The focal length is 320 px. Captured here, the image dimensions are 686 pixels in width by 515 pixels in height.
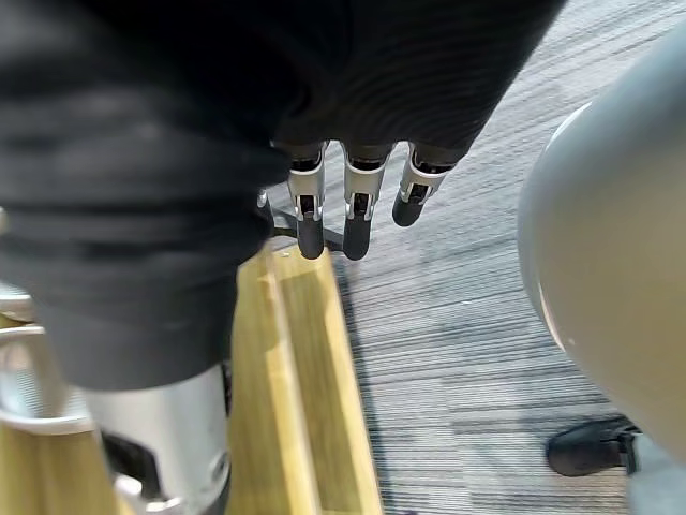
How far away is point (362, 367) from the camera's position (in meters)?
0.634

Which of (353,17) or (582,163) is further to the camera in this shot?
(582,163)

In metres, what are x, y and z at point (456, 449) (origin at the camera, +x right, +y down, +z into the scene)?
(0.207, 0.305, 0.550)

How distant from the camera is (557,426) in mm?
484

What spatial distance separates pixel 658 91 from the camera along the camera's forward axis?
112 millimetres

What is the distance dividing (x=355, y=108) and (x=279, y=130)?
0.052 feet

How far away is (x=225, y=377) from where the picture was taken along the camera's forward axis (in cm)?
6.5

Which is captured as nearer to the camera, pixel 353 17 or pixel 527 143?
pixel 353 17

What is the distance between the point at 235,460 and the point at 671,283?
17.04 inches

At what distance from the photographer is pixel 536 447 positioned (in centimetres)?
49.6

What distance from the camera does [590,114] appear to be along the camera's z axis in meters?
0.138

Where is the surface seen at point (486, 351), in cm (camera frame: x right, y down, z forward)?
(25.0, 13.4, 53.3)

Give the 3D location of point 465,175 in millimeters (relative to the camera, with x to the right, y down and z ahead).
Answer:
(225, -163, 554)

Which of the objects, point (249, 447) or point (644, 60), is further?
point (249, 447)

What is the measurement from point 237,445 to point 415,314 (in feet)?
1.169

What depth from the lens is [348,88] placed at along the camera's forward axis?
5.7 centimetres

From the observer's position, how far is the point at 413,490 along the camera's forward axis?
0.583 meters

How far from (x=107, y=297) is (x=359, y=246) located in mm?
136

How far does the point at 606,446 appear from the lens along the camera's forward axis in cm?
42.9

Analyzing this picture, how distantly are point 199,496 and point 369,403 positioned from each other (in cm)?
61.0

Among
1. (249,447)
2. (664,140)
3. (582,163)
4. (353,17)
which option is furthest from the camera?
(249,447)

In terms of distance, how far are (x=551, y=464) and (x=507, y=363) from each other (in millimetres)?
150

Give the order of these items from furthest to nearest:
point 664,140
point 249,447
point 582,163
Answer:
point 249,447, point 582,163, point 664,140
